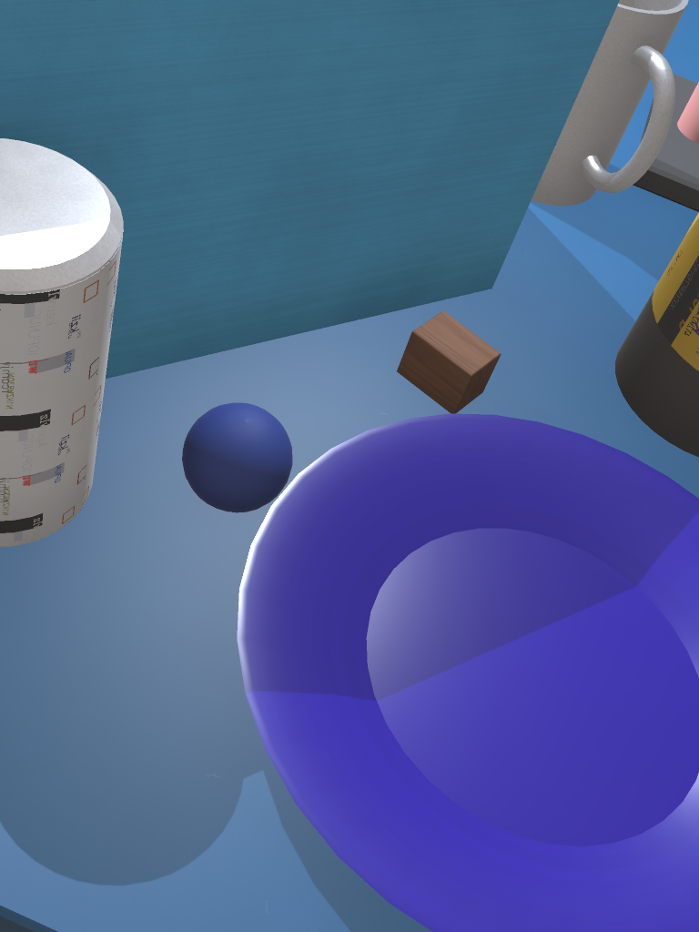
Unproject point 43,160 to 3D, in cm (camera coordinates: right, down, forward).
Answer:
(-8.9, -8.9, 33.0)

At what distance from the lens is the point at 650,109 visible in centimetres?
69.9

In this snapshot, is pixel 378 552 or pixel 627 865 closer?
pixel 627 865

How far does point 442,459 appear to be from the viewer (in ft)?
1.461

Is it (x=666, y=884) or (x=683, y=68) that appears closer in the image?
(x=666, y=884)

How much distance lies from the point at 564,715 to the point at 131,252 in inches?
8.76

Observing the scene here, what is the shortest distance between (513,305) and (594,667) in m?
0.201

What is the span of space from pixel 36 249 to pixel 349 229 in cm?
17.8

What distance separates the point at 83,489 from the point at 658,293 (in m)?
0.265

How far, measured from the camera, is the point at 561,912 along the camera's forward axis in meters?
0.337

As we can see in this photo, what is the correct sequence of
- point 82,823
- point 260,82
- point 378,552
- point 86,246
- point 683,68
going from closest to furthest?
1. point 86,246
2. point 82,823
3. point 260,82
4. point 378,552
5. point 683,68

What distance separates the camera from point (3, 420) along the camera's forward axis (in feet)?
1.097

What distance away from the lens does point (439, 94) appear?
0.426m

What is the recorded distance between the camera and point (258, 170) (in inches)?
15.98

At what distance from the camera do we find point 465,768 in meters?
0.370

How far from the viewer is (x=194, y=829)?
1.110 feet

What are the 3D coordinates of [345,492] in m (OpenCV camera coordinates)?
(-0.002, 0.010, 0.420)
